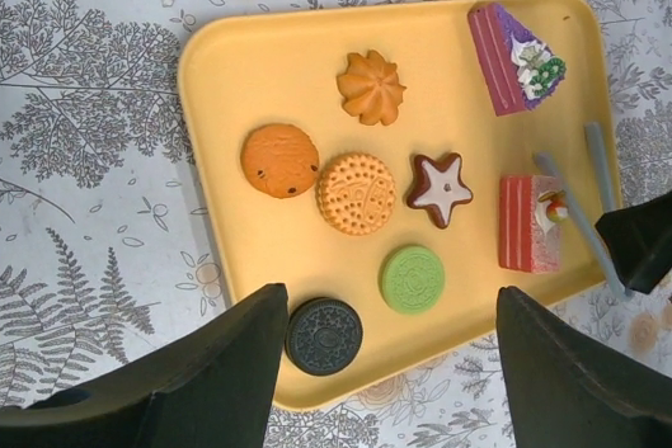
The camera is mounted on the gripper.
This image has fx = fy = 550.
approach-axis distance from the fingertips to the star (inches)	6
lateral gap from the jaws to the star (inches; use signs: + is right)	1
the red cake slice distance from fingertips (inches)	9
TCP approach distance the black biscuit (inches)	3
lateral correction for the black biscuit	left
